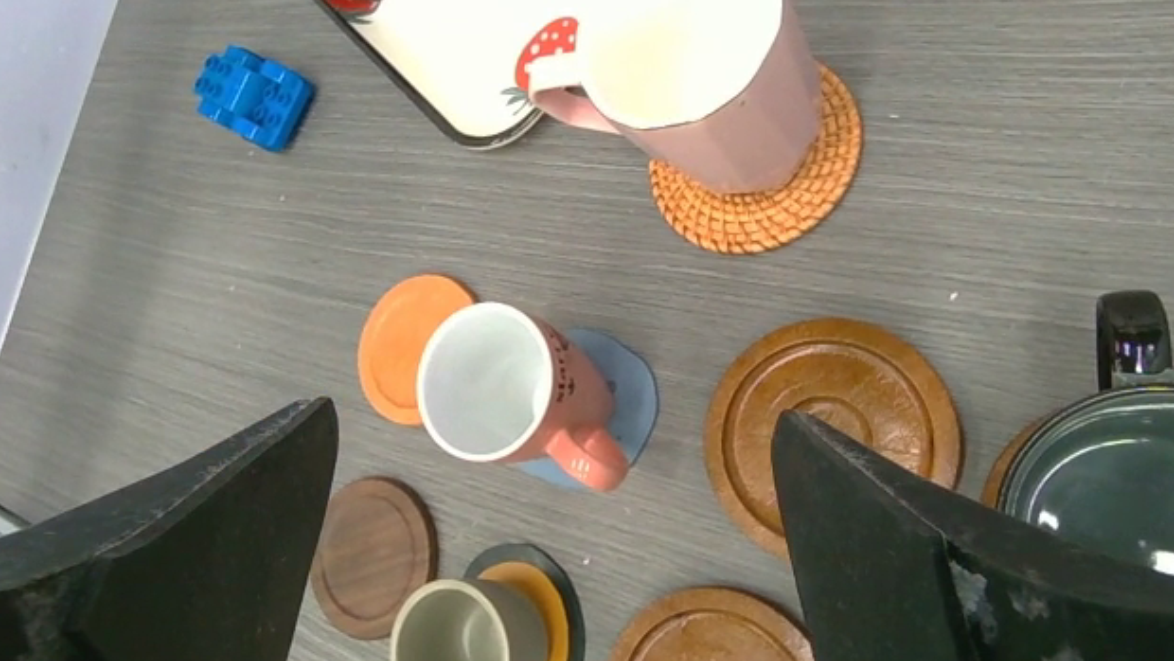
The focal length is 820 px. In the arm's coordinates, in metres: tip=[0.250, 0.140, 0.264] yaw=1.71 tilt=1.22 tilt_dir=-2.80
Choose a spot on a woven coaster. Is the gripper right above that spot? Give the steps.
Woven coaster: at (733, 222)
Going straight down, the gripper lands at: (827, 506)
Error right in the picture ≈ -0.031 m
Error up in the picture ≈ 0.137 m
Picture right, in the arm's axes = (cos(yaw), sin(yaw)) = (cos(1.71), sin(1.71)) = (-0.139, 0.990)
Picture up, in the arm's axes = (-sin(yaw), cos(yaw)) = (-0.990, -0.139)
Move = error right × picture right + error up × picture up = -0.031 × (-0.139, 0.990) + 0.137 × (-0.990, -0.139) = (-0.131, -0.050) m
Target = tip + move = (0.250, 0.140) + (-0.131, -0.050) = (0.119, 0.090) m
Length of the move = √((-0.131)² + (-0.050)²) = 0.140 m
Lined up (within 0.02 m)? 0.140 ≥ 0.02, so no
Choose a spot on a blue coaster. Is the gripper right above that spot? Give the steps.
Blue coaster: at (622, 368)
Going straight down, the gripper lands at: (827, 506)
Error right in the picture ≈ -0.095 m
Error up in the picture ≈ 0.072 m
Picture right, in the arm's axes = (cos(yaw), sin(yaw)) = (cos(1.71), sin(1.71)) = (-0.139, 0.990)
Picture up, in the arm's axes = (-sin(yaw), cos(yaw)) = (-0.990, -0.139)
Move = error right × picture right + error up × picture up = -0.095 × (-0.139, 0.990) + 0.072 × (-0.990, -0.139) = (-0.058, -0.104) m
Target = tip + move = (0.250, 0.140) + (-0.058, -0.104) = (0.192, 0.036) m
Length of the move = √((-0.058)² + (-0.104)²) = 0.119 m
Lined up (within 0.02 m)? 0.119 ≥ 0.02, so no
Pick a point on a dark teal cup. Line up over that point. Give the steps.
Dark teal cup: at (1169, 472)
Going straight down, the gripper lands at: (827, 506)
Error right in the picture ≈ 0.124 m
Error up in the picture ≈ 0.007 m
Picture right, in the arm's axes = (cos(yaw), sin(yaw)) = (cos(1.71), sin(1.71)) = (-0.139, 0.990)
Picture up, in the arm's axes = (-sin(yaw), cos(yaw)) = (-0.990, -0.139)
Move = error right × picture right + error up × picture up = 0.124 × (-0.139, 0.990) + 0.007 × (-0.990, -0.139) = (-0.024, 0.122) m
Target = tip + move = (0.250, 0.140) + (-0.024, 0.122) = (0.226, 0.262) m
Length of the move = √((-0.024)² + 0.122²) = 0.124 m
Lined up already (within 0.02 m)? 0.124 ≥ 0.02, so no
